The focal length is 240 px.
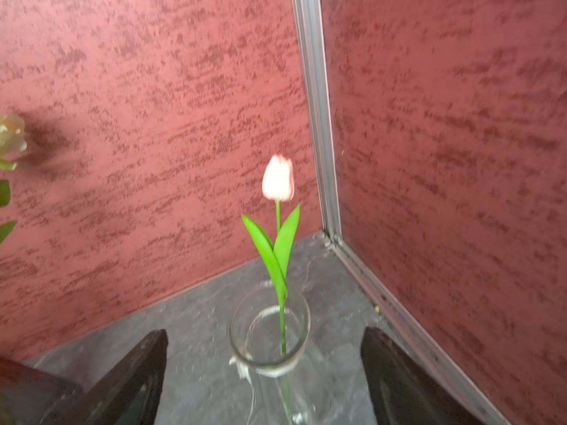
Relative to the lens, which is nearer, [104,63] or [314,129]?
[104,63]

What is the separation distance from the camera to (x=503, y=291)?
28.0cm

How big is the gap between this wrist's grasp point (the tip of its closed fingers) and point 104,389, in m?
0.05

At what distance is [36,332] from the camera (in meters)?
0.48

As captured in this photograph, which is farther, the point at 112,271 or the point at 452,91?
the point at 112,271

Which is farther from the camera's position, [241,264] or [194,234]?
[241,264]

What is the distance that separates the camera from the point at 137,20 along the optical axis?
0.32 m

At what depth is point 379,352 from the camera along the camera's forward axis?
8.7cm

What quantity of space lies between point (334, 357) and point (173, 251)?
0.38m

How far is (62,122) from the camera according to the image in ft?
1.11

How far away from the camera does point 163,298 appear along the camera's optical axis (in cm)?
55.0

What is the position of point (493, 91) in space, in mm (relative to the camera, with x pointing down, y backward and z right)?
(-96, -217, 176)

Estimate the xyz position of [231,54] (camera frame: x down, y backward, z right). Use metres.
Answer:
(-0.248, -0.389, -0.088)

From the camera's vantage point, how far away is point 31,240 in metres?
0.40

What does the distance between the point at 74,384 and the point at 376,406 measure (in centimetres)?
53.1

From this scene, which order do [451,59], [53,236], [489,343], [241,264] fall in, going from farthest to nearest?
[241,264] > [53,236] > [489,343] > [451,59]

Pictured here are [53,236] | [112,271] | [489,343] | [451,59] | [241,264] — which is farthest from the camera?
[241,264]

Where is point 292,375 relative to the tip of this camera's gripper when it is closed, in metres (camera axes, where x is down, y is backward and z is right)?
(0.117, -0.170, 0.017)

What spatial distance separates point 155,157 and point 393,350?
45.0 centimetres

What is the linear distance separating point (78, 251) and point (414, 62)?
618 millimetres

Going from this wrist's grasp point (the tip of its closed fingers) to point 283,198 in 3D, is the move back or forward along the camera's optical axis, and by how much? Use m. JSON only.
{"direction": "forward", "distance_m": 0.151}

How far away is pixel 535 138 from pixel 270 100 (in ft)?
1.19

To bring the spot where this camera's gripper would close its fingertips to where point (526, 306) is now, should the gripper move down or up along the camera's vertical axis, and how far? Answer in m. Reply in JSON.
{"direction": "down", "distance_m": 0.038}

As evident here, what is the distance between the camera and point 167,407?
14.67 inches

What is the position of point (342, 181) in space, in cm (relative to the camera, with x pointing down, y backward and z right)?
(-6.4, -53.0, 12.5)

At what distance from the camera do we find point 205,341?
448 mm

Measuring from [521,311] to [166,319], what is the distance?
56.1 cm
